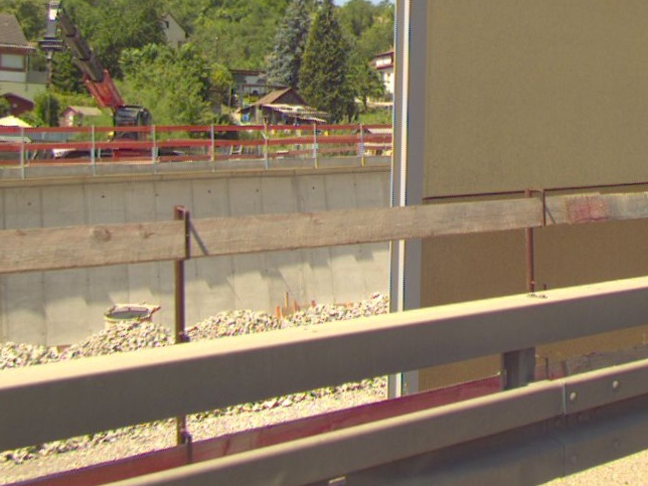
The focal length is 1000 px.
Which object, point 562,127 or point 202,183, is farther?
point 202,183

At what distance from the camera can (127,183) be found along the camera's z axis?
31087 mm

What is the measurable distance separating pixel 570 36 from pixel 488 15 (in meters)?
1.22

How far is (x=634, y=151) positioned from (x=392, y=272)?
11.9 feet

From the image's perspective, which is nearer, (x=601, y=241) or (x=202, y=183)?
(x=601, y=241)

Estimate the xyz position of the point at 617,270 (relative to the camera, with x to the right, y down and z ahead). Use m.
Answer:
(3.39, 0.31, 11.33)

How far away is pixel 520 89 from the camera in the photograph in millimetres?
10270

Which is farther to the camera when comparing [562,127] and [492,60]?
[562,127]

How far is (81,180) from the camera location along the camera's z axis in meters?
30.3

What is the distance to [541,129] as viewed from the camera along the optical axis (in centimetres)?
1048

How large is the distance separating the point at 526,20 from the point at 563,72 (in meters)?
0.78

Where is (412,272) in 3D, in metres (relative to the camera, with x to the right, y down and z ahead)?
(0.86, 0.26, 9.58)

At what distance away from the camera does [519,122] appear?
1029 cm

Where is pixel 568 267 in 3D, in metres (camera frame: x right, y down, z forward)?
(2.69, 0.26, 10.84)

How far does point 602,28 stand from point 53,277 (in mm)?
21703

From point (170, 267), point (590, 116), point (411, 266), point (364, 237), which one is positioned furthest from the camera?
point (170, 267)

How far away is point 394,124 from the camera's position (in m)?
9.46

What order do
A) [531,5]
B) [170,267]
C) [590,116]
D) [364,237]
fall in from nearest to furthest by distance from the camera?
1. [364,237]
2. [531,5]
3. [590,116]
4. [170,267]

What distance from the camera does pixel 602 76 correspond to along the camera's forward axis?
432 inches

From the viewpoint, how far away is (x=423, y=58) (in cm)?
950

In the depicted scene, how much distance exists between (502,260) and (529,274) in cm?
43

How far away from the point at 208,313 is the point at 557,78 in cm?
2265

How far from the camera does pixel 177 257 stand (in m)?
31.7
